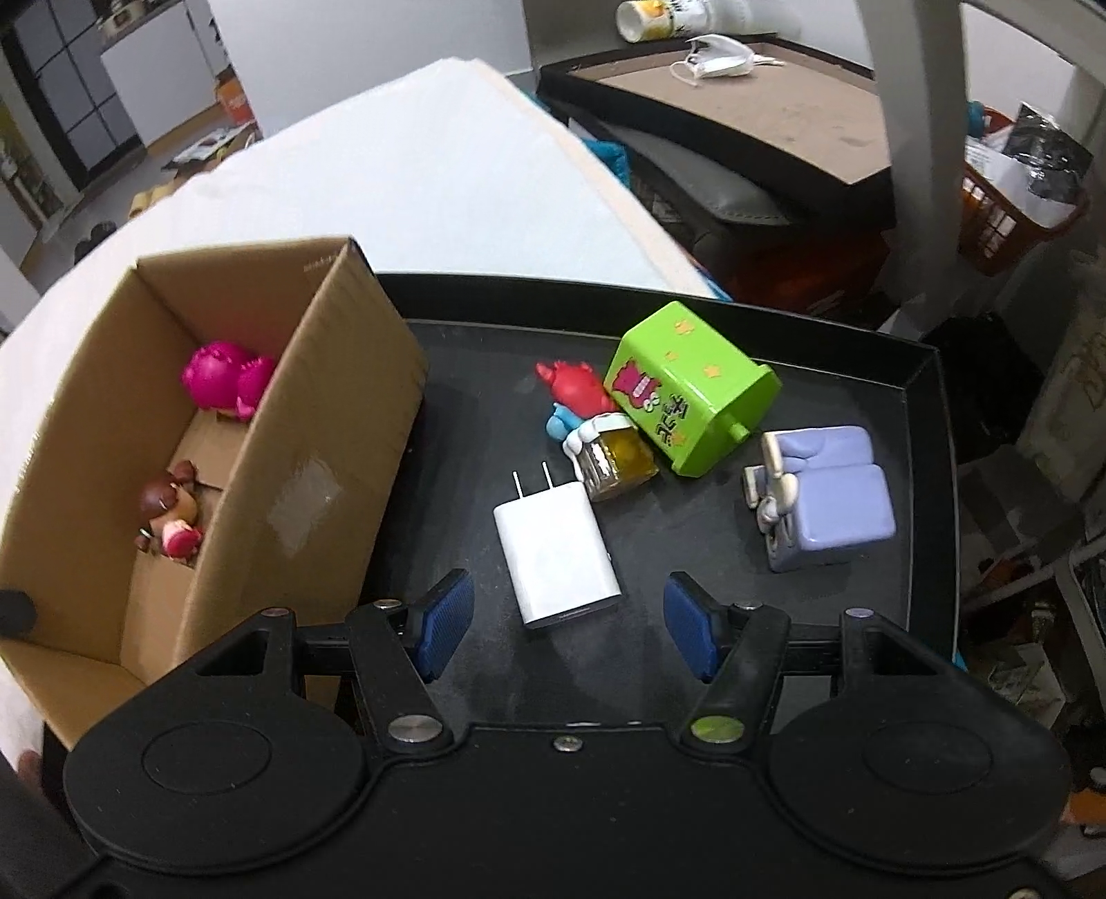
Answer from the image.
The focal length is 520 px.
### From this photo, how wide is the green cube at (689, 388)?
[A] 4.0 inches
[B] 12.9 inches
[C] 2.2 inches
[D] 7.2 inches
[C] 2.2 inches

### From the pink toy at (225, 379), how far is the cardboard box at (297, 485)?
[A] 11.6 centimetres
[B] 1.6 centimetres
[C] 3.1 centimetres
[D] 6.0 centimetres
[A] 11.6 centimetres

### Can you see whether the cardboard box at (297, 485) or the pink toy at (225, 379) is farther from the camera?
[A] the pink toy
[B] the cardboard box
[A] the pink toy

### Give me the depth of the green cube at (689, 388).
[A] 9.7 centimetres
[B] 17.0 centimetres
[B] 17.0 centimetres

